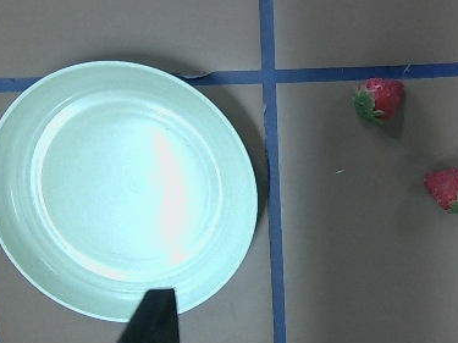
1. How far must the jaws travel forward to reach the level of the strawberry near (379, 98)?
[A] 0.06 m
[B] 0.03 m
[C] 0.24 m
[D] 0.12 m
C
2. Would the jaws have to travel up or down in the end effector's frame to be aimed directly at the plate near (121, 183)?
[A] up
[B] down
B
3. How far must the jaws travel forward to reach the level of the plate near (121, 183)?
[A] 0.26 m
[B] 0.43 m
A
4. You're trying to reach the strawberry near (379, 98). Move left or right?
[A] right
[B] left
A
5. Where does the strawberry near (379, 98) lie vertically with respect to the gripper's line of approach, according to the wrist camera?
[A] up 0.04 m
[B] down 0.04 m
A
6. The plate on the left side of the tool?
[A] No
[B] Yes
B
